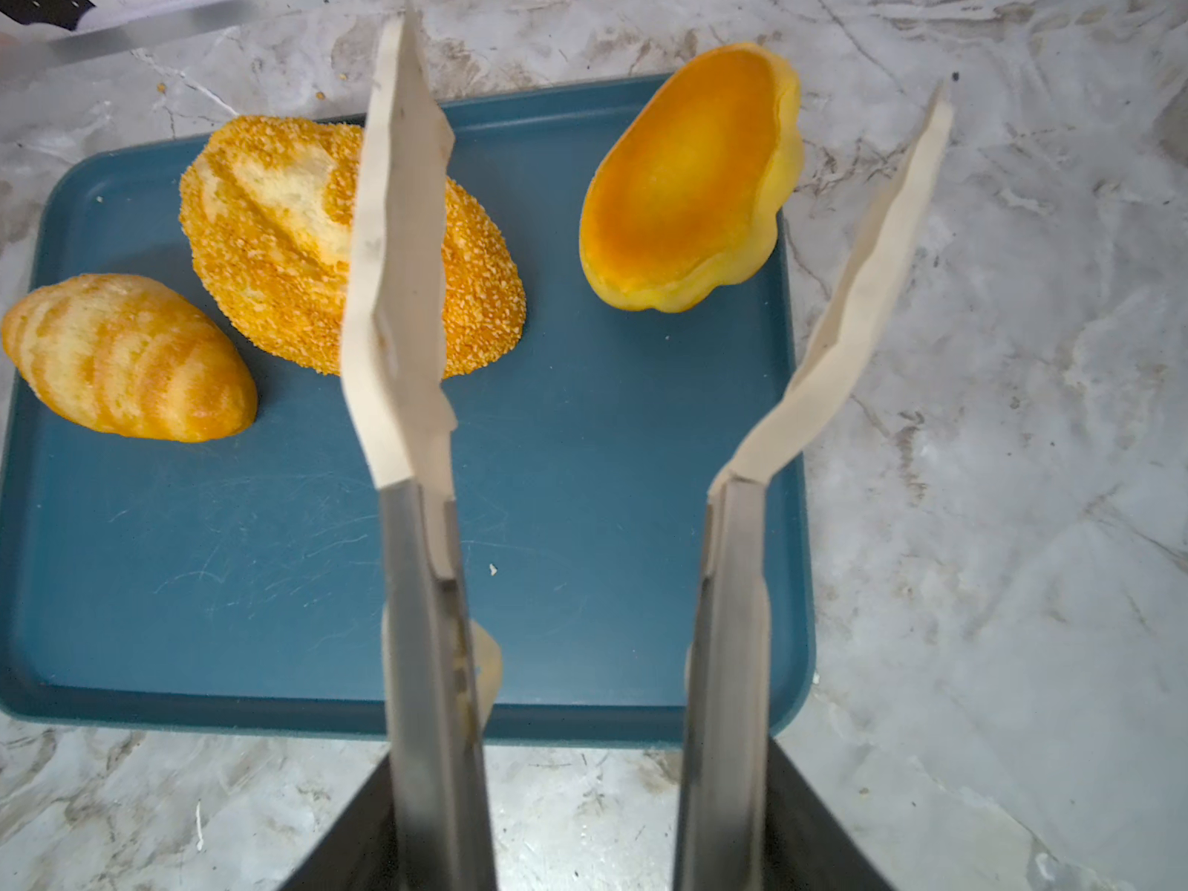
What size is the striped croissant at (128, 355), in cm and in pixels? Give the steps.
Physical span ≈ 10.7 cm
Opposite edges: (2, 344), (245, 366)
Span in pixels = √((245 - 2)² + (366 - 344)²) = 244 px
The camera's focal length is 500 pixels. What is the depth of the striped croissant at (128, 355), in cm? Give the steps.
Distance from the camera = focal length · physical span / span in pixels = 500 · 10.7 / 244 = 21.9 cm
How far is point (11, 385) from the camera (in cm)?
27.5
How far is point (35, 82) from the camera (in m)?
0.302
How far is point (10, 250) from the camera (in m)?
0.287
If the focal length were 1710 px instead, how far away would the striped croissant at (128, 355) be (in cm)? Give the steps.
Distance from the camera = focal length · physical span / span in pixels = 1710 · 10.7 / 244 = 75.0 cm
